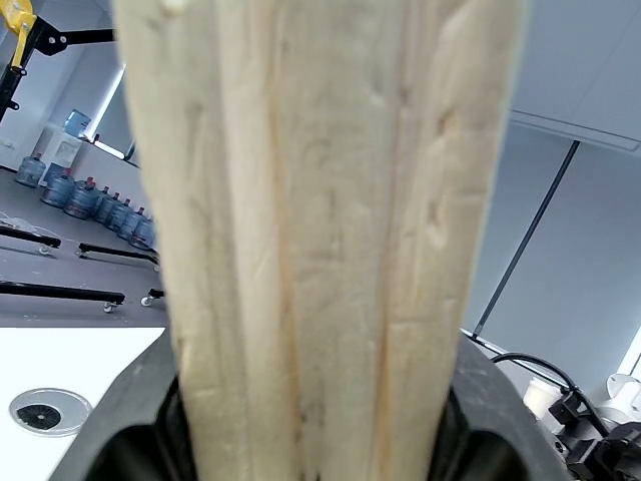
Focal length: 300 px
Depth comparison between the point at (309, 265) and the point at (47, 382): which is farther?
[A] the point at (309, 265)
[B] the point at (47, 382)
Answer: [B] the point at (47, 382)
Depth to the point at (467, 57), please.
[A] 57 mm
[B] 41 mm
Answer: [B] 41 mm
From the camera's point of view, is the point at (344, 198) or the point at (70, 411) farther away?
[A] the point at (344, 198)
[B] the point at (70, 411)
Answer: [B] the point at (70, 411)
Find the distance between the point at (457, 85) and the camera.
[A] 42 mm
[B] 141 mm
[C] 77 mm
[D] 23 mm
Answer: [A] 42 mm
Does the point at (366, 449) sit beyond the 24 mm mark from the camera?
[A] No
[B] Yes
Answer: [B] Yes
